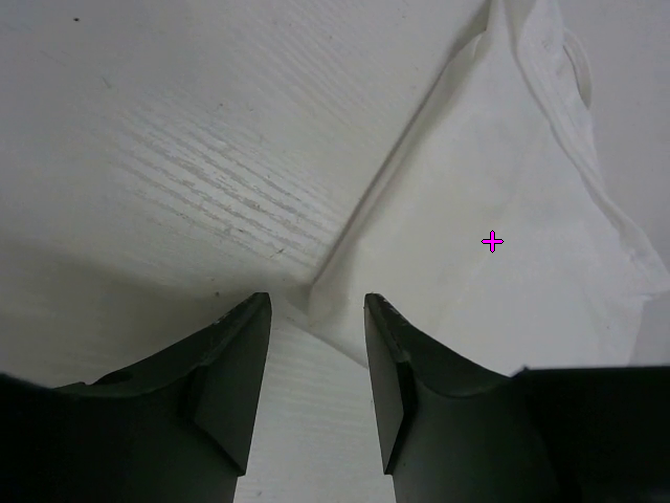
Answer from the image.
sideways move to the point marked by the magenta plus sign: 10.0 cm right
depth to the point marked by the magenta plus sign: 23.5 cm
